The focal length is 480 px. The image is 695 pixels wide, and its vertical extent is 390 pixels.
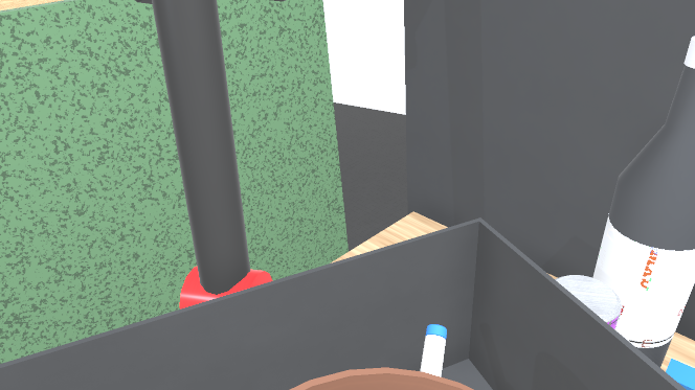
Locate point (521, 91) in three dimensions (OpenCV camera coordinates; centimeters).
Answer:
(18.5, -11.0, 51.5)

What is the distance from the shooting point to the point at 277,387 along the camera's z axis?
39.8 centimetres

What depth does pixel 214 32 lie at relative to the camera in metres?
0.32

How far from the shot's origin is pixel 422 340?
439mm

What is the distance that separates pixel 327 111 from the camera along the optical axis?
31.41 inches

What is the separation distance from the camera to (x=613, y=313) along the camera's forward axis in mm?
346

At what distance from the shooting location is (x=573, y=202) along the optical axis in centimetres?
52.0

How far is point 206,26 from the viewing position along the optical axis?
315 millimetres

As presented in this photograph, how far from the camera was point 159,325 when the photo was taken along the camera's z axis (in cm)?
32.8

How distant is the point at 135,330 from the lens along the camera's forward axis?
323 millimetres

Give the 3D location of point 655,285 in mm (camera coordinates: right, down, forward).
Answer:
(254, 75, 393)

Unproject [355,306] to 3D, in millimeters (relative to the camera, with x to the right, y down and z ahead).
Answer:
(6, 91, 388)
